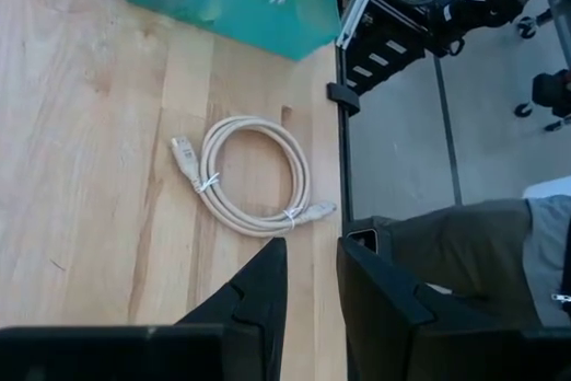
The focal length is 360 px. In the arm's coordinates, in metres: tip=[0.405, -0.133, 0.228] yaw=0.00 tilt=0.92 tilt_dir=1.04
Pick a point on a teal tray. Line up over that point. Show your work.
Teal tray: at (290, 26)
Where the gripper would land: (133, 305)
Offset right in the picture ≈ 0.112 m
Offset up in the picture ≈ 0.310 m
Picture right, in the arm's axes = (cos(yaw), sin(yaw)) = (cos(0.00), sin(0.00)) = (1.000, 0.000)
Picture up, in the arm's axes = (-sin(yaw), cos(yaw)) = (0.000, 1.000)
Move = offset right * picture right + offset up * picture up = 0.112 * (1.000, 0.000) + 0.310 * (0.000, 1.000) = (0.112, 0.310) m
Goal = tip + move = (0.405, -0.133) + (0.112, 0.310) = (0.517, 0.177) m
Distance to move = sqrt(0.112^2 + 0.310^2) = 0.330 m
Already lined up (within 0.02 m)? 0.330 >= 0.02, so no
